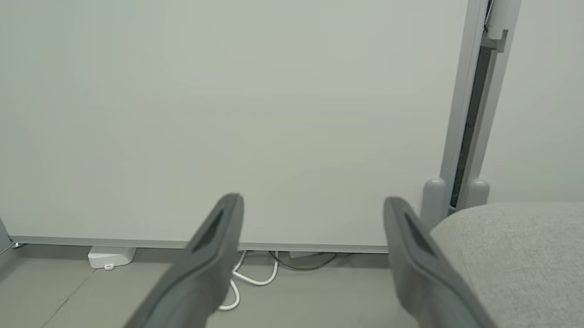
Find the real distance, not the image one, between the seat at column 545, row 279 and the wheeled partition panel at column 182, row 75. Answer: 592 mm
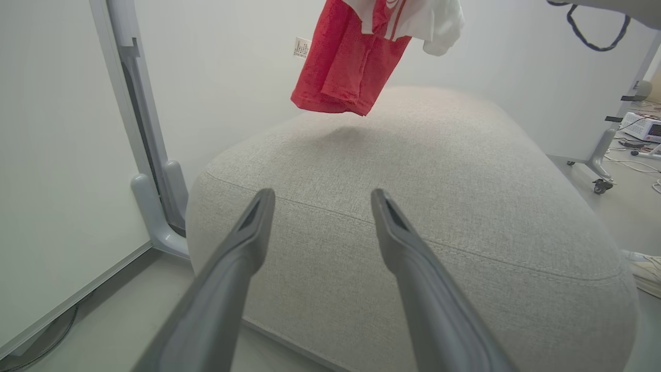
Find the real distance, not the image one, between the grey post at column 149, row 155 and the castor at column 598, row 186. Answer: 1658 mm
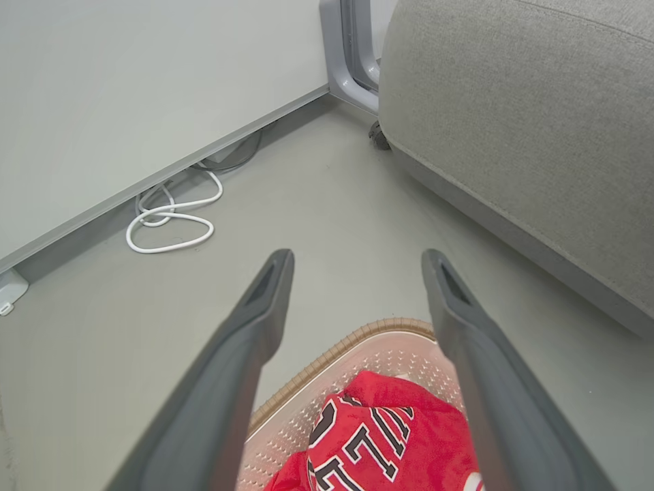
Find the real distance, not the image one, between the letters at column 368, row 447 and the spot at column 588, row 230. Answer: 303 mm
